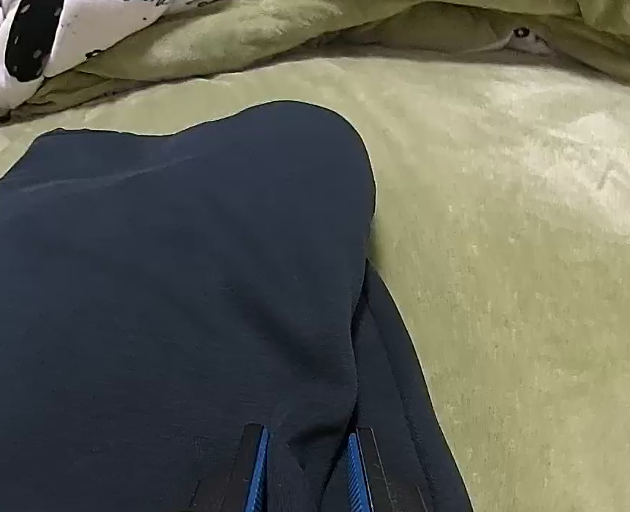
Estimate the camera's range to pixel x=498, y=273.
203 mm
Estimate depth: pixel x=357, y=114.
340 mm
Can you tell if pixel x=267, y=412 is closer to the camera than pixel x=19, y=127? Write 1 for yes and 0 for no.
1
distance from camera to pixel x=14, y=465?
106 mm
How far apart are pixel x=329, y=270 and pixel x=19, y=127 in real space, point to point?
541 mm
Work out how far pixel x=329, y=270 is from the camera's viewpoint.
160 mm
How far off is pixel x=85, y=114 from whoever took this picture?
454 mm
